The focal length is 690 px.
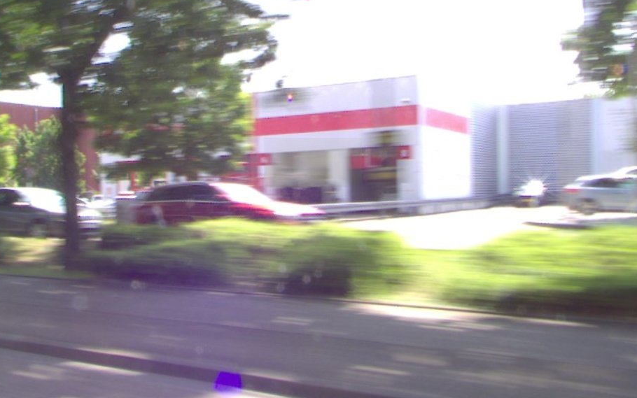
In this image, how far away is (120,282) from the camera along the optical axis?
1026 cm

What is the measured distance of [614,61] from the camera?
68.7 feet

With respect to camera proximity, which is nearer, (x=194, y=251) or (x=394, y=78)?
(x=194, y=251)

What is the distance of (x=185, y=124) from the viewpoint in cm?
2602

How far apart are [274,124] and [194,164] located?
51.4ft

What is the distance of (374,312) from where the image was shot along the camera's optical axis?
7.98 meters

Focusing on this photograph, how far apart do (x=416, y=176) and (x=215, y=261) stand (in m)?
27.4

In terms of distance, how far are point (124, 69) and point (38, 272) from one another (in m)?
3.76

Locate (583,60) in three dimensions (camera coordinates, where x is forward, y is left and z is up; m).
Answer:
(22.67, -8.33, 4.23)

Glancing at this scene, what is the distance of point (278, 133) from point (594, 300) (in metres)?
33.6

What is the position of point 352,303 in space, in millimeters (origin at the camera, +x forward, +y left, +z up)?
(8472, -394, -1238)

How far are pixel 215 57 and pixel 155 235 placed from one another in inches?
160

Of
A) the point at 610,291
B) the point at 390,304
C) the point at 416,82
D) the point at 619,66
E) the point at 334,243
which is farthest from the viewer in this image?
the point at 416,82

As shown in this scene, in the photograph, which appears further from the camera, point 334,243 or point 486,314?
point 334,243

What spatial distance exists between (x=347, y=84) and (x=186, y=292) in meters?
29.7

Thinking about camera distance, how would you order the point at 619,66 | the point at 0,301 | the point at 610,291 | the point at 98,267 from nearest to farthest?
the point at 610,291
the point at 0,301
the point at 98,267
the point at 619,66

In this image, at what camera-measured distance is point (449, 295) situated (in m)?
8.26

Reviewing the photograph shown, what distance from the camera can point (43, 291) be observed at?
979cm

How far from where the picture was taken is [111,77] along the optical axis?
12192 millimetres

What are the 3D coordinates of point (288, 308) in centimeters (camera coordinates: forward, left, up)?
(830, 38, -126)

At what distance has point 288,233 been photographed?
39.7ft

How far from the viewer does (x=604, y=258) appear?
9179 millimetres
